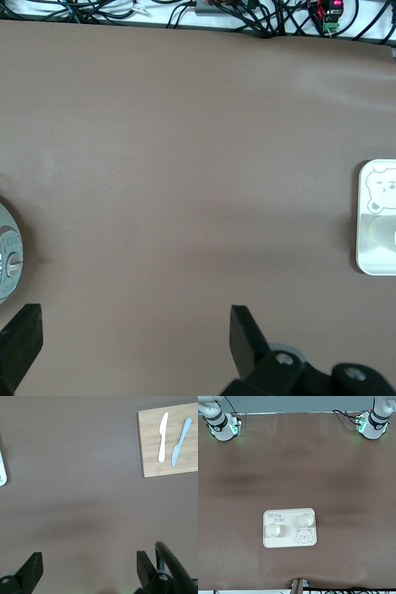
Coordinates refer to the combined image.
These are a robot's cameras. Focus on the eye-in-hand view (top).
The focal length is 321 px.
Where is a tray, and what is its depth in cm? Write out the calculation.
Pixel: (369, 248)
Opposite edges: (386, 159), (386, 275)
Apparent size = 275 - 159 = 116 px
Real size: about 22.0 cm
Depth = focal length * real size / apparent size = 321 * 22.0 / 116 = 60.9 cm
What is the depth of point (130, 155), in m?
0.606
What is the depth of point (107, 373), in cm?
62.1
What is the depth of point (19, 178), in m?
0.608
